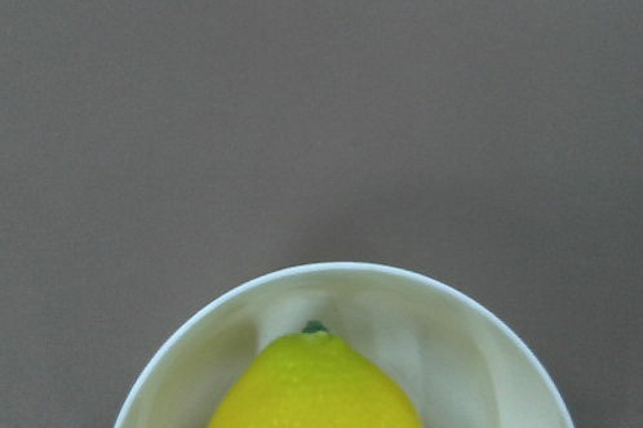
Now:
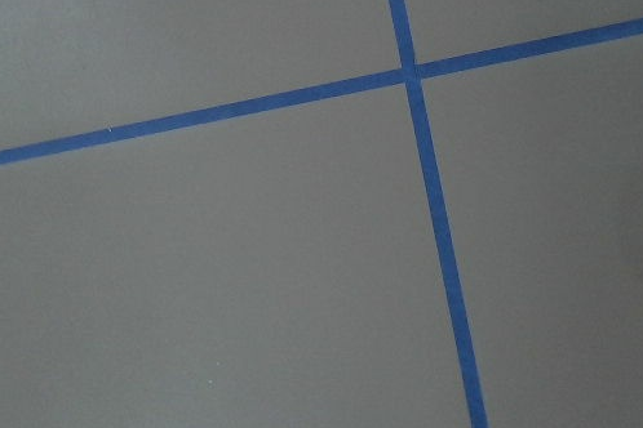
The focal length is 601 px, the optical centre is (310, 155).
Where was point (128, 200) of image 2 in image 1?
out of view
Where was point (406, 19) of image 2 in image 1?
out of view
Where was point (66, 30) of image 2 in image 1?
out of view
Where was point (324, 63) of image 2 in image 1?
out of view
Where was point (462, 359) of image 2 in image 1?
out of view
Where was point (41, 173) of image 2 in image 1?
out of view
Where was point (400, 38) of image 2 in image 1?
out of view
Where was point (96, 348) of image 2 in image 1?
out of view
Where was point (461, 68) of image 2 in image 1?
out of view
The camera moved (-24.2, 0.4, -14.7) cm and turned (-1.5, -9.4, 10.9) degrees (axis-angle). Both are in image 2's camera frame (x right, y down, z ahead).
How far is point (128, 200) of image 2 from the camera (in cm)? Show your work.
Same point in image 1: out of view, so can't triangulate
Estimated depth ≈ 40.4 cm
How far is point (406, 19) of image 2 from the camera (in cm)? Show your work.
Same point in image 1: out of view, so can't triangulate
Estimated depth ≈ 38.8 cm
